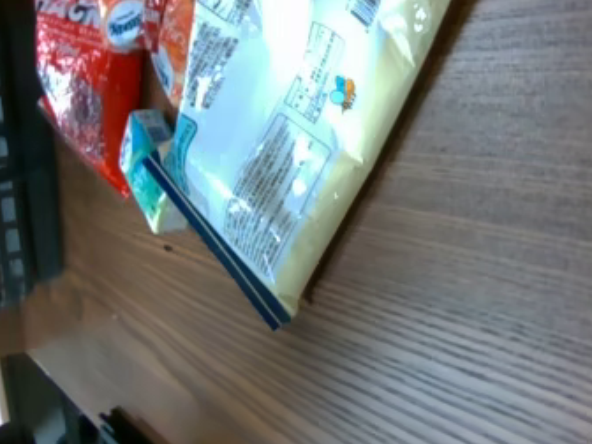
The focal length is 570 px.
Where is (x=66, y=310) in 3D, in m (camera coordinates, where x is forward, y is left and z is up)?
(0.716, 0.286, -0.111)

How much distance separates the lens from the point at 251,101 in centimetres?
27.8

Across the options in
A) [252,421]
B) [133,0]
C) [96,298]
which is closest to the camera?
[133,0]

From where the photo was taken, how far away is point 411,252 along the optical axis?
0.257 m

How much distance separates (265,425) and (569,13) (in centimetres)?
30.5

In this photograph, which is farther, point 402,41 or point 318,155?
point 318,155

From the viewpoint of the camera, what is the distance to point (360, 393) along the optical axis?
30.1 cm

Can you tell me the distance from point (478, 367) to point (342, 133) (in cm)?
11.6

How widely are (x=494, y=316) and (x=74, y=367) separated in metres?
0.632

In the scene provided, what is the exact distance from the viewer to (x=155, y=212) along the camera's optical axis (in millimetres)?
391

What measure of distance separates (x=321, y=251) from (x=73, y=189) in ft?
1.340

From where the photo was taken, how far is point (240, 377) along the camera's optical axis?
39.8 centimetres

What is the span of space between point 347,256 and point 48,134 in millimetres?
471

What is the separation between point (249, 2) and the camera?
0.265 metres

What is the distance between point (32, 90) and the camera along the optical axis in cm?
61.8

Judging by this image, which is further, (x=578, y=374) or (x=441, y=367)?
(x=441, y=367)

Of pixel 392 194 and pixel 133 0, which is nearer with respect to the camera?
pixel 392 194

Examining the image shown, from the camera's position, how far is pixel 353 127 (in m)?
0.249

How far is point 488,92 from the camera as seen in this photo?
0.214 m

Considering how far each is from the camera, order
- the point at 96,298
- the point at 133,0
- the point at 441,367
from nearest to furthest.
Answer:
the point at 441,367 → the point at 133,0 → the point at 96,298

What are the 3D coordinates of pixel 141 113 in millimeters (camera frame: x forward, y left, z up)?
(408, 108, 76)

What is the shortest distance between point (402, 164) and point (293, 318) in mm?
126

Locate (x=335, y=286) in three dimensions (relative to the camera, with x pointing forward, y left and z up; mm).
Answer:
(303, -21, -34)
